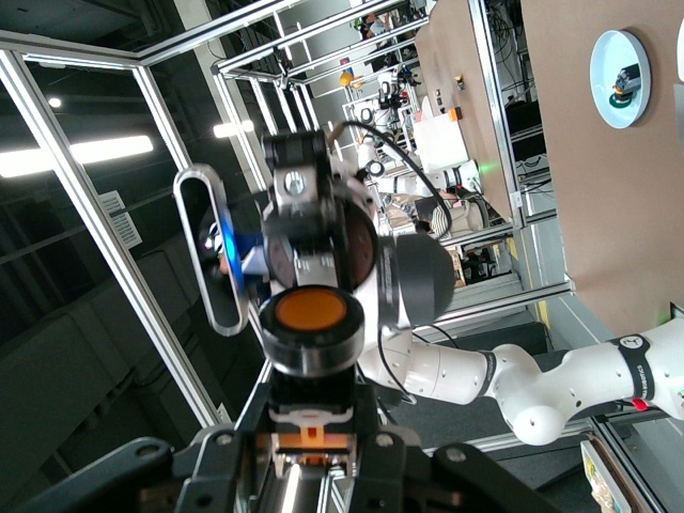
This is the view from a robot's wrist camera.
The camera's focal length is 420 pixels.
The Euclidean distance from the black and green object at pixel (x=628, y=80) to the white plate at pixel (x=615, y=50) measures 8 cm.
